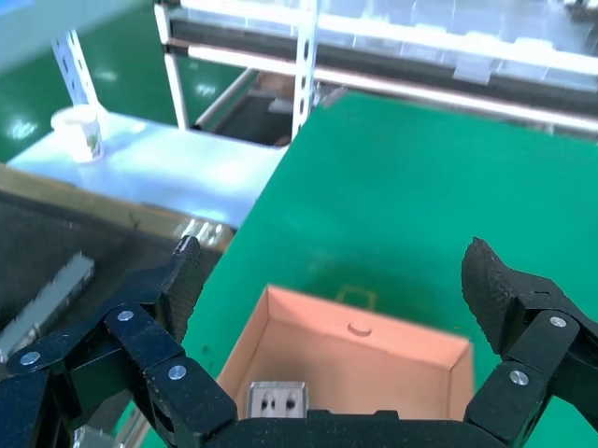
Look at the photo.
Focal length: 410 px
* **point-to-point distance the surface at [21, 313]–the surface at [487, 301] (centimeters):** 47.9
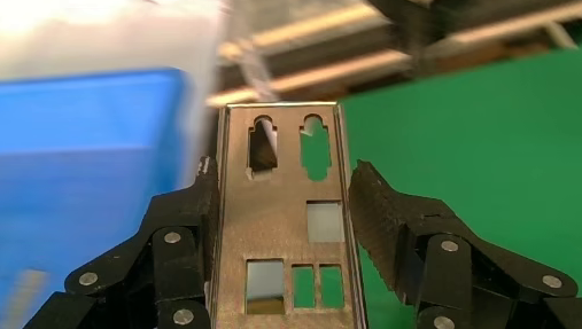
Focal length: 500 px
* **point-to-point distance the surface at [404, 245]–the surface at [385, 197] (centimeters):** 1.8
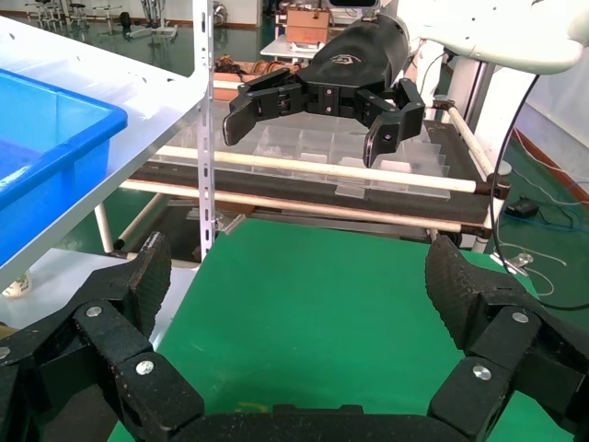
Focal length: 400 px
* **point-to-point distance the surface at [83, 374]–the surface at [235, 73] (centimeters):** 152.0
